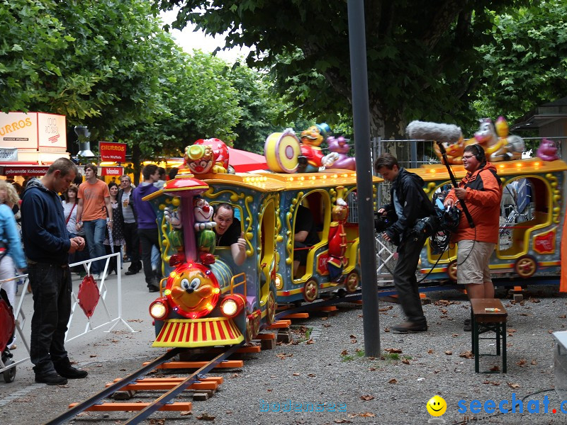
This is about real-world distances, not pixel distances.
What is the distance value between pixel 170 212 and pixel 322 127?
4.59m

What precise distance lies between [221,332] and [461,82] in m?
16.1

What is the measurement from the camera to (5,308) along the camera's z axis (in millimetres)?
7807

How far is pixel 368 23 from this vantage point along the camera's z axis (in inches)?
572

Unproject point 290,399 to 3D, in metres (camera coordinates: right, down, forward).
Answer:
(0.06, 1.55, 6.71)

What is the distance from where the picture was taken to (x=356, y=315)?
11.4m

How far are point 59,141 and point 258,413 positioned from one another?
2189cm

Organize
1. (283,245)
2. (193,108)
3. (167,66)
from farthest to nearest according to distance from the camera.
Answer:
1. (193,108)
2. (167,66)
3. (283,245)

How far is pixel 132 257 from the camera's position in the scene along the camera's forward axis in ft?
54.6

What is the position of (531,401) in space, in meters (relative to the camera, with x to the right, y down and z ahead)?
(1.89, 1.44, 6.23)

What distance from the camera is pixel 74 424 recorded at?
20.4 ft

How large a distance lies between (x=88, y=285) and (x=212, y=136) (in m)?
33.8

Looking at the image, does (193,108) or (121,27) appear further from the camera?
(193,108)

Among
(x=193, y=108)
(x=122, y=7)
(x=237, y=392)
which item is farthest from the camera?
(x=193, y=108)

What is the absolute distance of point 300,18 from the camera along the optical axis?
45.5ft

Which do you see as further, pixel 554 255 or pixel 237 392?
pixel 554 255

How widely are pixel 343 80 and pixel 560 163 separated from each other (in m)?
4.46

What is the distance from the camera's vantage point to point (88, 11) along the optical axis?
24.3 meters

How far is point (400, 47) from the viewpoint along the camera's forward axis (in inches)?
571

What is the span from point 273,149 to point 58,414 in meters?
5.49

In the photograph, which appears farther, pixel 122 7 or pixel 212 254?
pixel 122 7

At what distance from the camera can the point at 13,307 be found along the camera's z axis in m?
8.45

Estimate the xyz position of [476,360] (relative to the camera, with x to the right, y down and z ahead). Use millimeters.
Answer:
(1736, 1328, 7341)
